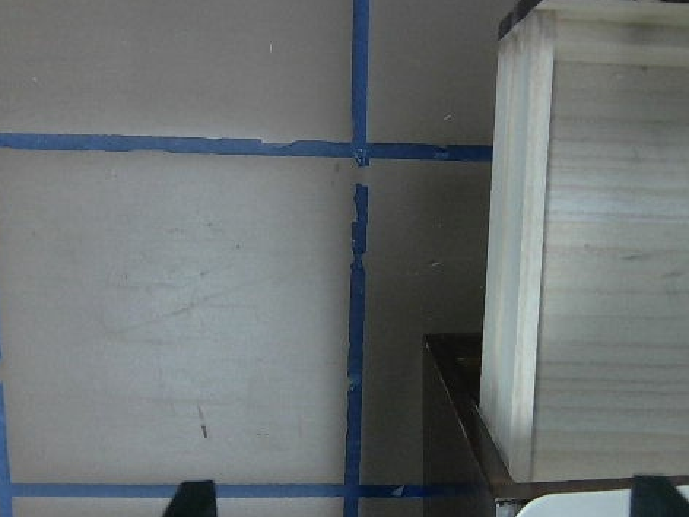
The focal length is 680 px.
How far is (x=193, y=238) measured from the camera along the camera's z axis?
444mm

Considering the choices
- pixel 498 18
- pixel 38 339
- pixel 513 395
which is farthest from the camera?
pixel 38 339

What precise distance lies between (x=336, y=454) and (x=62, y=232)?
0.774 ft

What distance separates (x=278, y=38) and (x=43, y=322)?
0.787ft

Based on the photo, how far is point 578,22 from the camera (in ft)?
0.909

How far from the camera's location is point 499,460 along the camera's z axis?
0.939ft

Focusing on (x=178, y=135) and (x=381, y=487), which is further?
(x=381, y=487)

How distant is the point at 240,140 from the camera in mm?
432

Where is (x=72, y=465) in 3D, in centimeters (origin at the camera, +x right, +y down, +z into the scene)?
(-18.7, 14.2, 47.3)

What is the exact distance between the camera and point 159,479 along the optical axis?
475 mm

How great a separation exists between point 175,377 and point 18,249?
0.430 ft

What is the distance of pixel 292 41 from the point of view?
421 mm

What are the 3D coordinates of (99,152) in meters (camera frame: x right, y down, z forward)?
(-0.154, -0.067, 0.433)

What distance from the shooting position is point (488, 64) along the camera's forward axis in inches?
16.74

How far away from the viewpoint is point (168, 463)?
1.553 feet

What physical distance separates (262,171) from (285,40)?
83 millimetres

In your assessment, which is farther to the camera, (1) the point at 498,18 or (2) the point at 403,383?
(2) the point at 403,383

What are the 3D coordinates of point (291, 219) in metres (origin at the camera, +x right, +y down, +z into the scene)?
(-0.035, -0.025, 0.442)

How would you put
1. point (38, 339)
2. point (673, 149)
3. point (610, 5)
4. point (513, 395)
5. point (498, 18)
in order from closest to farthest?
1. point (610, 5)
2. point (513, 395)
3. point (673, 149)
4. point (498, 18)
5. point (38, 339)

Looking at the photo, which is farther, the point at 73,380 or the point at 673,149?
the point at 73,380

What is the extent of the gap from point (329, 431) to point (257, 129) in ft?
0.691

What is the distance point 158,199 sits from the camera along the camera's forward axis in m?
0.439

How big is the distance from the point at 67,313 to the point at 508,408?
0.302m
